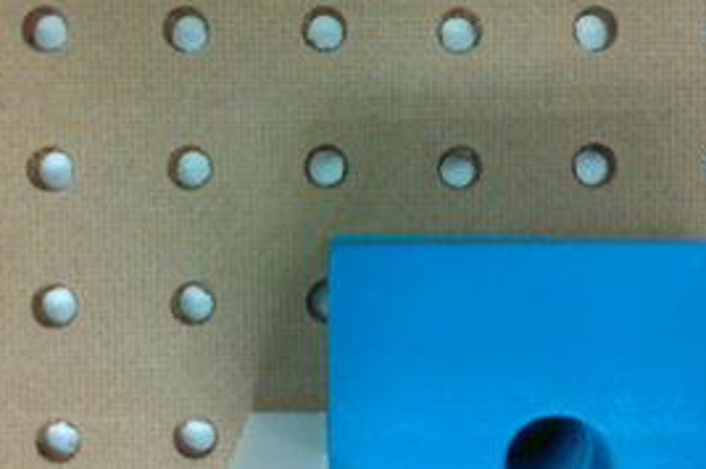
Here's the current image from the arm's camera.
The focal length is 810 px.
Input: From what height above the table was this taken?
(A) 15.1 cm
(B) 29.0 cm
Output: A
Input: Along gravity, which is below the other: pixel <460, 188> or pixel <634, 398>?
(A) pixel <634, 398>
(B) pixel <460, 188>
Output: B
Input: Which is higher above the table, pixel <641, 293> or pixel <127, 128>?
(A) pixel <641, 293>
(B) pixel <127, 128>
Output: A
